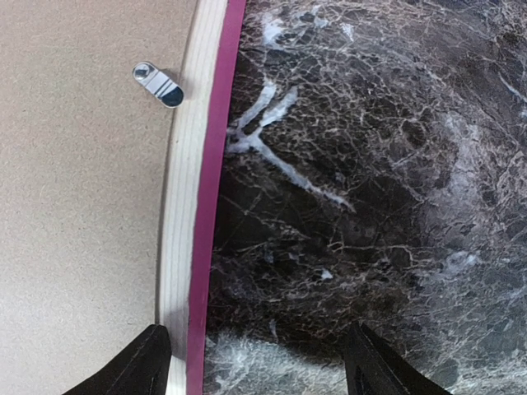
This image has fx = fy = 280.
Q1. how far ahead along the gripper direction is the small metal clip at (x=149, y=76)
(A) 1.8 inches (B) 4.0 inches (C) 0.8 inches
A1. A

Q2. For the next grasp on the small metal clip at (x=149, y=76), shift left or shift right?
(A) left (B) right
A2. A

Q3. If I want the jaws centered on the small metal clip at (x=149, y=76) vertically in the wrist view, how far up or down do I go?
(A) down: 3.5 inches (B) up: 3.5 inches
A3. B

